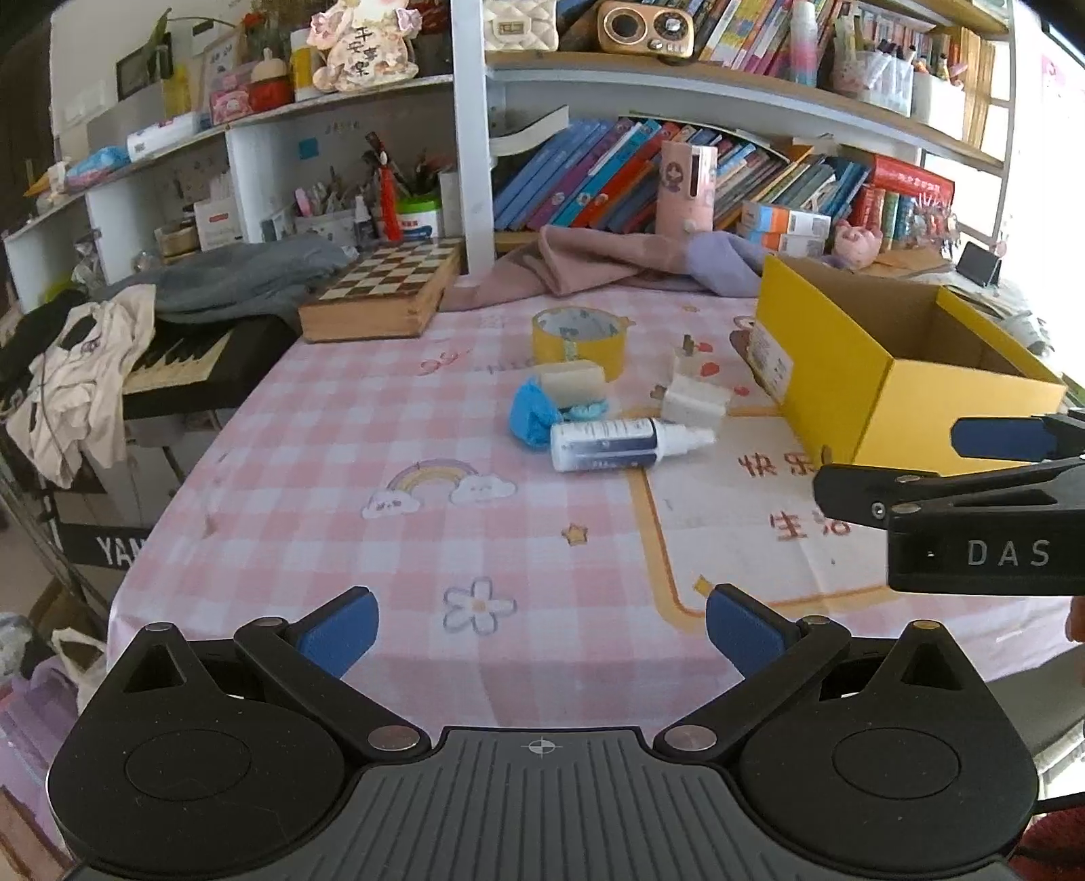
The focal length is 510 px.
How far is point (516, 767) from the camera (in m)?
0.055
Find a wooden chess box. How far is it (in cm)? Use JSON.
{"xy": [380, 292], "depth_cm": 52.7}
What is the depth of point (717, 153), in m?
0.651
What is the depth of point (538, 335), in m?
0.454
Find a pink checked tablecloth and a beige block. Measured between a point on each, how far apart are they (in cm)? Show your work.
Pink checked tablecloth: at (421, 543), depth ≈ 31.1 cm
Beige block: at (574, 383), depth ≈ 40.0 cm
Gap across the image ≈ 15.3 cm
Depth gap = 40.0 - 31.1 = 8.9 cm
Total distance = √(gap across the image² + depth gap²) = √(15.3² + 8.9²) = 17.7 cm
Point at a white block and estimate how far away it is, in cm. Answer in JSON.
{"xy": [696, 404], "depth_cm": 38.6}
